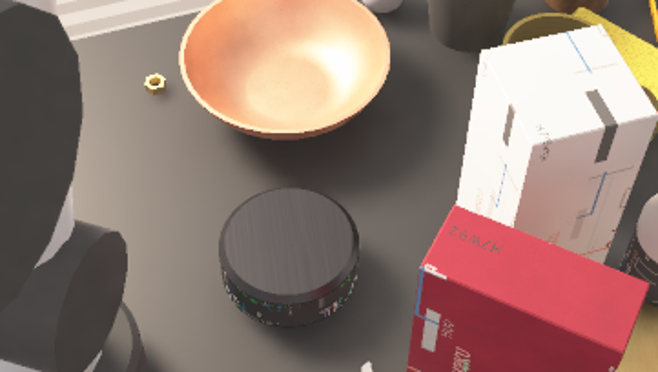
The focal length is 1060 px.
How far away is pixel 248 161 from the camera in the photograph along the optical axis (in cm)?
72.5

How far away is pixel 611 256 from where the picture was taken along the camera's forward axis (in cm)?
67.8

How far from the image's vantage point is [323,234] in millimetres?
647

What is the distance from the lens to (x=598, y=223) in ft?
1.89

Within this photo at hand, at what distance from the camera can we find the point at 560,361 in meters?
0.47

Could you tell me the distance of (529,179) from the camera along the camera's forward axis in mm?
518

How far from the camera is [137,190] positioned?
71.1cm

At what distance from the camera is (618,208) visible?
1.867 feet
